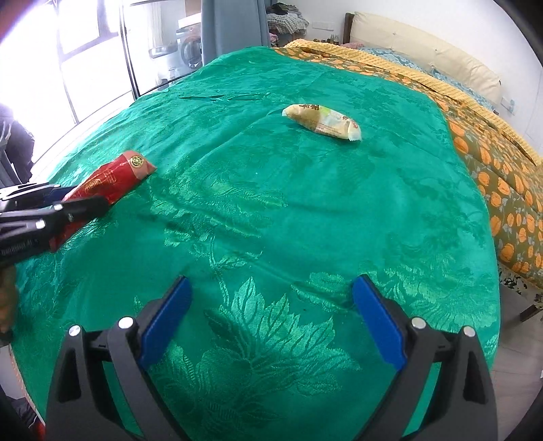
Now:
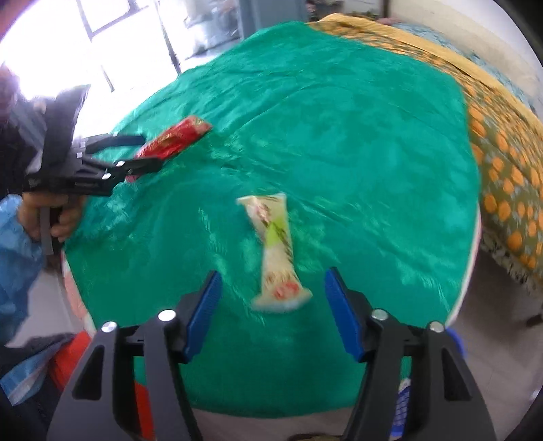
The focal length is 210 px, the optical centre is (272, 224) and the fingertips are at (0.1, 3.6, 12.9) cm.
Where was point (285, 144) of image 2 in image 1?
[254, 188]
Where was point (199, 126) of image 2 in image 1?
[139, 166]
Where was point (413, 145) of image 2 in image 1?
[417, 177]
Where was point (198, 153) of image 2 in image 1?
[134, 205]
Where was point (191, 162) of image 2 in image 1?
[125, 220]
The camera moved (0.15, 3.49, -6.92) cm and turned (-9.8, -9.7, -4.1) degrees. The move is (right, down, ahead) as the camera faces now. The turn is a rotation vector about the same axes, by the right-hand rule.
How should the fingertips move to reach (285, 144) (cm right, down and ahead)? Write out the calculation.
In image 1: (254, 188)
Lens distortion: small
Without the rotation = (254, 188) rotated by (9.8, 9.7, 4.1) degrees = (294, 149)
Disparity in x = 294 - 285 = 9 px, too small to triangulate
Estimated depth ≈ 22.1 cm
Right of the camera ≈ 1.5 cm
Down from the camera ≈ -8.9 cm
From the fingertips = (right, down, depth) - fingertips = (1.5, -8.9, 22.1) - (0.1, 3.6, 12.9) = (1.4, -12.5, 9.2) cm
Between the fingers? no
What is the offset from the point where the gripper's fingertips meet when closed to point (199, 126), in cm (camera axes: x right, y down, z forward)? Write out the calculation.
In image 1: (139, 166)
Lens distortion: too large to triangulate
Estimated depth ≈ 23.3 cm
Right of the camera ≈ -9.1 cm
Down from the camera ≈ -12.4 cm
From the fingertips = (right, down, depth) - fingertips = (-9.1, -12.4, 23.3) - (0.1, 3.6, 12.9) = (-9.2, -16.0, 10.4) cm
Between the fingers? no
